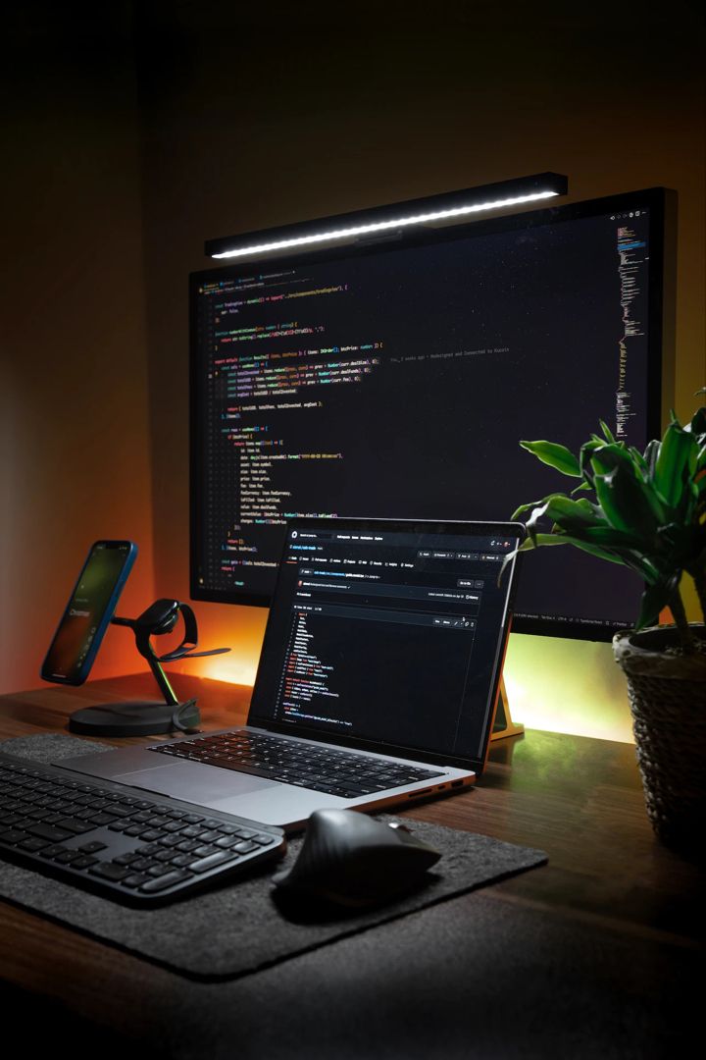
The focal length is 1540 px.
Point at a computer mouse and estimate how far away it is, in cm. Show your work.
Pixel: (356, 861)
Edges: (274, 877), (440, 855)
Size in pixels = √((440 - 274)² + (877 - 855)²) = 167 px
Real size ≈ 11.8 cm
Depth = focal length × real size / size in pixels = 1540 × 11.8 / 167 = 108.8 cm
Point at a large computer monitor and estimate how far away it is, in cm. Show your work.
Pixel: (428, 388)
Edges: (195, 455), (669, 316)
Size in pixels = √((669 - 195)² + (455 - 316)²) = 494 px
Real size ≈ 50.1 cm
Depth = focal length × real size / size in pixels = 1540 × 50.1 / 494 = 156.2 cm
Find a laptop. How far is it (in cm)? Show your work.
Pixel: (355, 677)
Edges: (189, 802), (523, 534)
Size in pixels = √((523 - 189)² + (802 - 534)²) = 428 px
Real size ≈ 39.5 cm
Depth = focal length × real size / size in pixels = 1540 × 39.5 / 428 = 142.1 cm
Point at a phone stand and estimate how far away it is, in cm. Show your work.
Pixel: (149, 708)
Edges: (122, 733), (187, 605)
Size in pixels = √((187 - 122)² + (733 - 605)²) = 144 px
Real size ≈ 15.2 cm
Depth = focal length × real size / size in pixels = 1540 × 15.2 / 144 = 162.6 cm
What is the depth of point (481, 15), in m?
1.70
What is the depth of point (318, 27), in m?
1.87
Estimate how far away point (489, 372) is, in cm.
151.5
